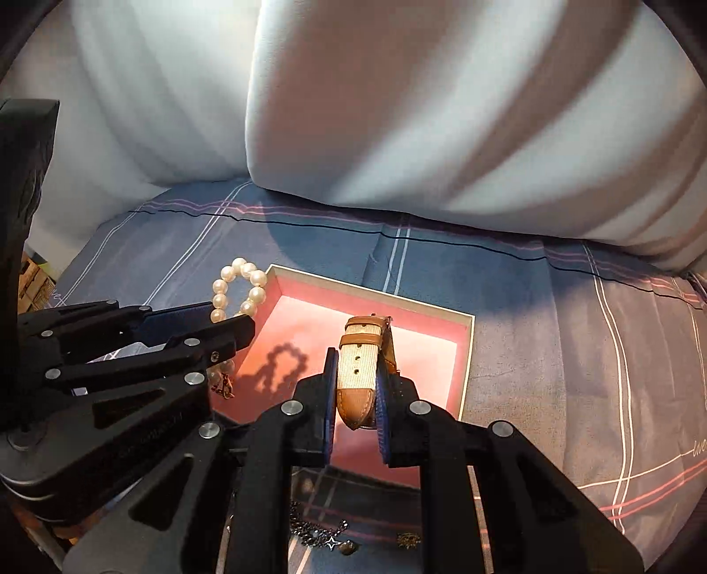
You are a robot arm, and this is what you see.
does the spot at pixel (362, 398) exceed 22 centimeters in distance from the camera
=> Nope.
In terms of distance to the camera, which is greater: the spot at pixel (417, 316) or the spot at pixel (511, 95)?
=> The spot at pixel (417, 316) is further away.
how far between the spot at pixel (505, 102) and the spot at pixel (362, 398)
=> ~20.6 centimeters
I'd like to know the distance between the spot at pixel (511, 95) and the spot at pixel (427, 289).
=> About 21.7 centimeters.
